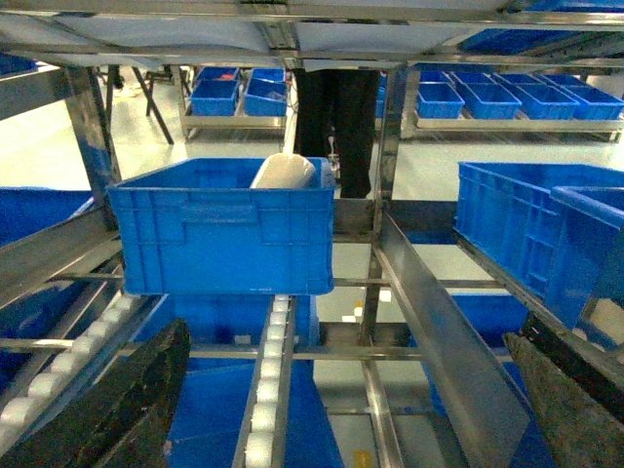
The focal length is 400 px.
The z-distance from the camera to the blue crate @ (x=225, y=229) is fifty-five centimetres.
When the roller track @ (x=274, y=391) and point (x=238, y=340) are compared by distance to the camera, the closer is the roller track @ (x=274, y=391).
The distance from the blue crate @ (x=225, y=229) to the roller track @ (x=274, y=391) is twenty-four centimetres.
The depth of point (x=150, y=434) is eight centimetres.
Point (x=136, y=40) appears at a camera distance of fifty centimetres.
In this image, the depth of point (x=563, y=323) is roughly fifty-two centimetres.
